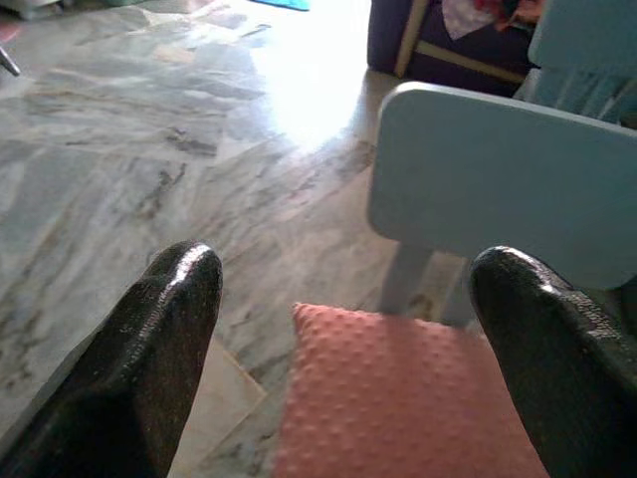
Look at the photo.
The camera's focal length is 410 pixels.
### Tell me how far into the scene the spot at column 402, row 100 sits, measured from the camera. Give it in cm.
42 cm

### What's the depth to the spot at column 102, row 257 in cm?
100 cm

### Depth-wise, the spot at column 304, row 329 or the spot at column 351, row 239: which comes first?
the spot at column 304, row 329

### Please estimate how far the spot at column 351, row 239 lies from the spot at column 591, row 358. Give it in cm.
109 cm

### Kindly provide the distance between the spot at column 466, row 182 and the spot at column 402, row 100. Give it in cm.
12 cm

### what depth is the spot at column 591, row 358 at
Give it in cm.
6 cm

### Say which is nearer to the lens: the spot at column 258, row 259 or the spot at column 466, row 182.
the spot at column 466, row 182

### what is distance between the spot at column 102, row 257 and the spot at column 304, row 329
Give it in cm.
69 cm

